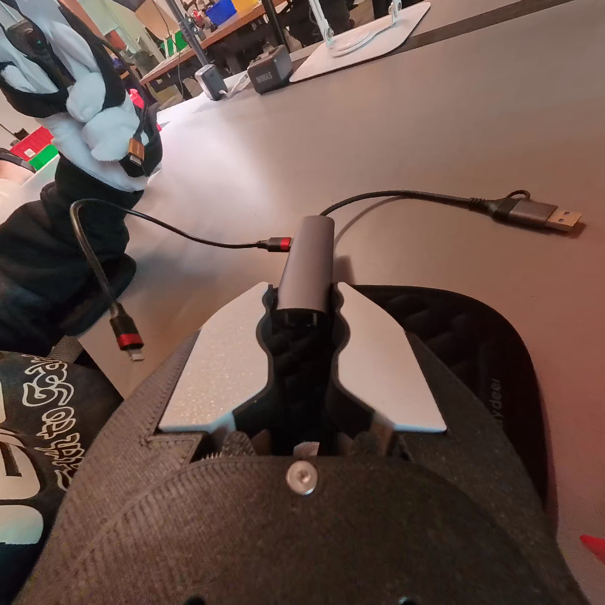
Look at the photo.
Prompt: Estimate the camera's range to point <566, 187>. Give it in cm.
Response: 16.3 cm

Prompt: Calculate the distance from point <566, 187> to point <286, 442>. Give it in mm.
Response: 232 mm

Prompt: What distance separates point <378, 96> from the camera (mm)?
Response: 329 mm

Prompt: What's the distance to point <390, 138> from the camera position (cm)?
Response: 26.9 cm

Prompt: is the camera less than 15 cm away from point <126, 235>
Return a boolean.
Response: false

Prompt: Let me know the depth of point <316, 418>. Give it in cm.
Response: 13.1 cm

